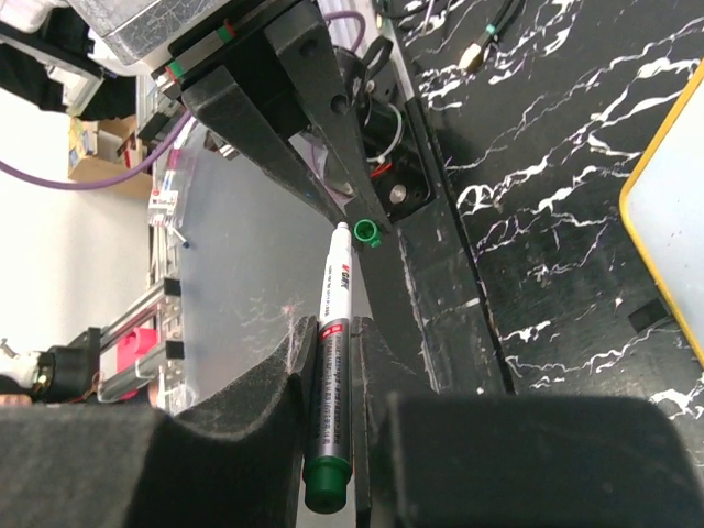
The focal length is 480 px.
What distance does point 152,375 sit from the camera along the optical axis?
0.796 m

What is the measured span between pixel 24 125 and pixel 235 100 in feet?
8.894

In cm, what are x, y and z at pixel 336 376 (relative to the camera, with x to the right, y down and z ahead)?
(-0.3, 2.2, 9.2)

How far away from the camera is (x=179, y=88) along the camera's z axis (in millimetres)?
187

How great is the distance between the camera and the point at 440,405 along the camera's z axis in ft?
0.110

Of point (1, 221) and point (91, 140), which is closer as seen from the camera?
point (1, 221)

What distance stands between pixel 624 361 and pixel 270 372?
318 millimetres

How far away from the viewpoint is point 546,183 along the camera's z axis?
15.53 inches

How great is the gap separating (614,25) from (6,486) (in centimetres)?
46.8

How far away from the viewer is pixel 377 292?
498mm

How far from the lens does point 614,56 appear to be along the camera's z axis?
375 millimetres

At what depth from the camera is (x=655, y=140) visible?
10.61 inches

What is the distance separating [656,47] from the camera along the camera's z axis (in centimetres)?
35.4

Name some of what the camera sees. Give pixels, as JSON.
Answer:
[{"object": "white marker", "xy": [329, 374]}]

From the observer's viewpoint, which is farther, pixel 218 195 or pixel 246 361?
pixel 218 195

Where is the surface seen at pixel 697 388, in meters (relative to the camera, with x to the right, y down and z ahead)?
(0.222, 0.080, 0.298)

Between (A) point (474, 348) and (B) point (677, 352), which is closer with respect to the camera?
(B) point (677, 352)

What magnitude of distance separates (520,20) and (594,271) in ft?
0.818
